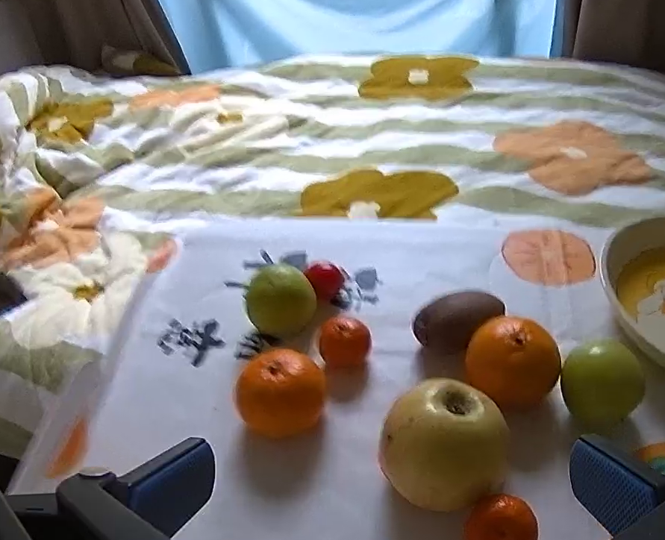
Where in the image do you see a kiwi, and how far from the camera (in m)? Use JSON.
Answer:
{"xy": [457, 318], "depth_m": 0.363}

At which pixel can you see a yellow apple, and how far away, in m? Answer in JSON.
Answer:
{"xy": [443, 444], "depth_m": 0.269}

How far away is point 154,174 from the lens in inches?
42.44

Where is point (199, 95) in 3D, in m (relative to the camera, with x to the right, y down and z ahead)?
(-0.318, -0.414, 1.246)

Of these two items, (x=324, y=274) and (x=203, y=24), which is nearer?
(x=324, y=274)

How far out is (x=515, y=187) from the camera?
34.02 inches

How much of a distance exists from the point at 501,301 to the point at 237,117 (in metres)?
0.937

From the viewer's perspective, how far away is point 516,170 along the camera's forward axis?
0.907 meters

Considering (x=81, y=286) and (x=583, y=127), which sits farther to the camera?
(x=583, y=127)

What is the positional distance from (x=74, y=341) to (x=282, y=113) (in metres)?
0.695

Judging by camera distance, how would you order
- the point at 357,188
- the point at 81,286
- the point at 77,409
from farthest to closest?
the point at 357,188
the point at 81,286
the point at 77,409

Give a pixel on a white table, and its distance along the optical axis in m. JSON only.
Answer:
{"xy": [326, 515], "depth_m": 0.299}

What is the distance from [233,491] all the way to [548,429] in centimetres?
20.1

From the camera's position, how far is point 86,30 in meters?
1.617

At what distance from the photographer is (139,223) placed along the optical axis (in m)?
0.959

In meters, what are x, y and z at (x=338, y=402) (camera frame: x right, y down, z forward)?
(0.003, 0.088, 0.362)

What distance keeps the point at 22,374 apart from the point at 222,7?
135.4cm

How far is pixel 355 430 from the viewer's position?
0.343 m

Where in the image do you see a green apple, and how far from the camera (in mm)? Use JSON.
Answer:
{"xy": [601, 381], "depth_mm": 299}

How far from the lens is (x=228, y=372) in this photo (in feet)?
1.293

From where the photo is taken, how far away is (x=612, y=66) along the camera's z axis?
1.292 meters

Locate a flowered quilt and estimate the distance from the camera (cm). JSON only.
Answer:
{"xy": [401, 148], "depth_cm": 100.3}
